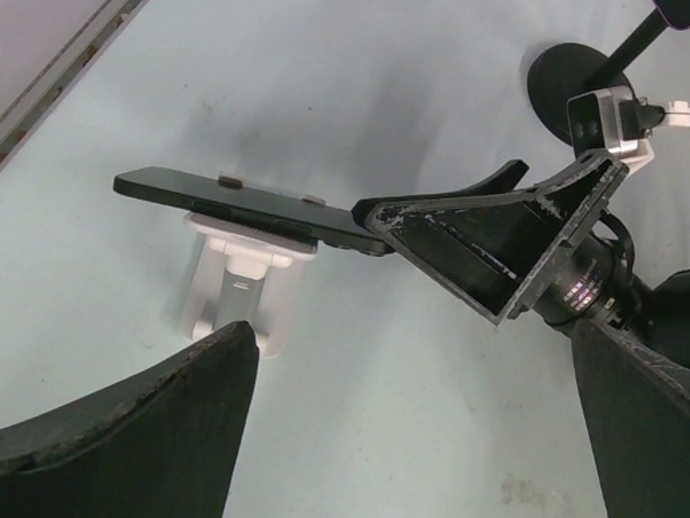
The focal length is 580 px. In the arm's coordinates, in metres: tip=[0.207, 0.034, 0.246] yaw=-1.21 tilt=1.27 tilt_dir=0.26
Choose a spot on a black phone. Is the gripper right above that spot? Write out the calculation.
Black phone: pixel (277, 213)
Going straight down, the gripper lands at: (294, 421)
Gap right in the image ~ -0.028 m
Gap up in the image ~ 0.095 m
Image right, in the arm's axes = (cos(yaw), sin(yaw)) = (cos(-1.21), sin(-1.21)) = (0.353, -0.936)
Image up, in the arm's axes = (-sin(yaw), cos(yaw)) = (0.936, 0.353)
Move = gap right * image right + gap up * image up = -0.028 * (0.353, -0.936) + 0.095 * (0.936, 0.353) = (0.079, 0.060) m
Goal = tip + move = (0.207, 0.034) + (0.079, 0.060) = (0.286, 0.094) m
Distance to move = sqrt(0.079**2 + 0.060**2) = 0.099 m
Lined up (within 0.02 m)? 0.099 >= 0.02, so no
